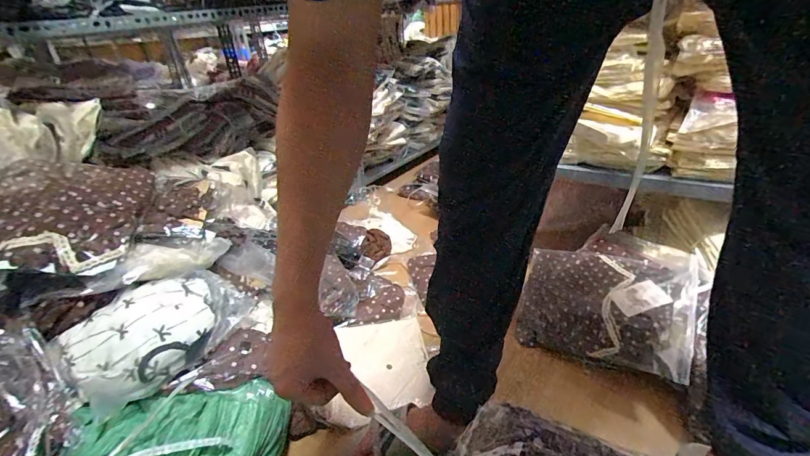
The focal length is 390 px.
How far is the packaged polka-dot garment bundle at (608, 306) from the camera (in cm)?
82.6
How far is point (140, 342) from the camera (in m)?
0.551
